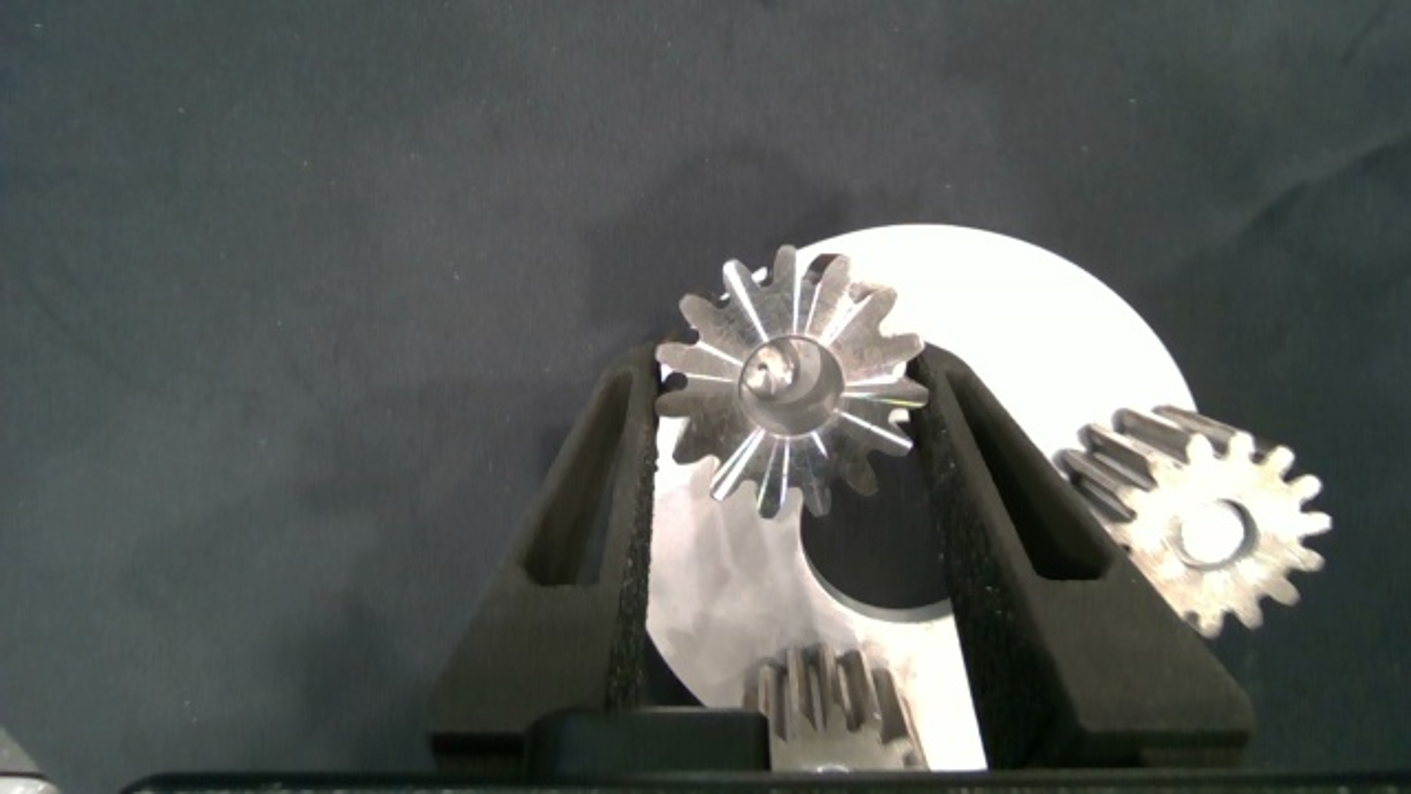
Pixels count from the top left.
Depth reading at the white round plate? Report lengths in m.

0.168

